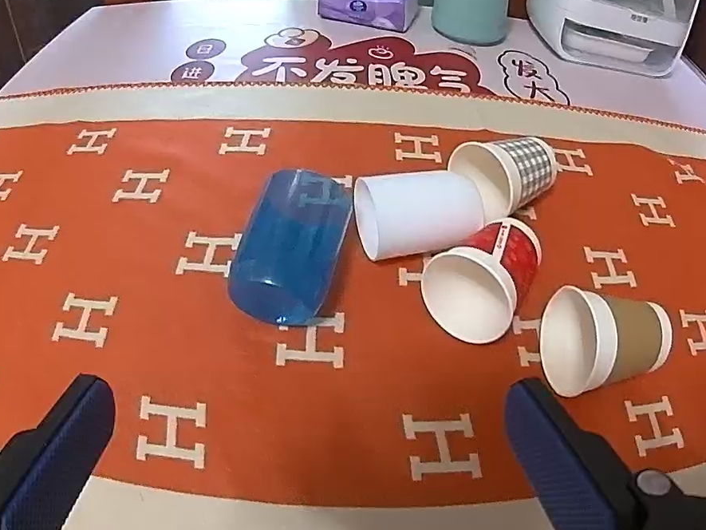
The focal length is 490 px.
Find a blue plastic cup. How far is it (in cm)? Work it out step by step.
Position in the image: (290, 246)
Endpoints: (266, 321), (313, 171)
Size in the image = √((313 - 266)² + (321 - 171)²) = 157 px
Real size ≈ 11.7 cm
Distance from the camera = focal length × real size / size in the image = 490 × 11.7 / 157 = 36.5 cm
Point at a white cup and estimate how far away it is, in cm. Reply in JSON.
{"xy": [596, 339], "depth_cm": 27.1}
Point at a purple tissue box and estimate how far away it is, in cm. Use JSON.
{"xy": [392, 11], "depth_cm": 66.8}
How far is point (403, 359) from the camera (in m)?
0.338
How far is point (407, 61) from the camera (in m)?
0.626
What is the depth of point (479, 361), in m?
0.334
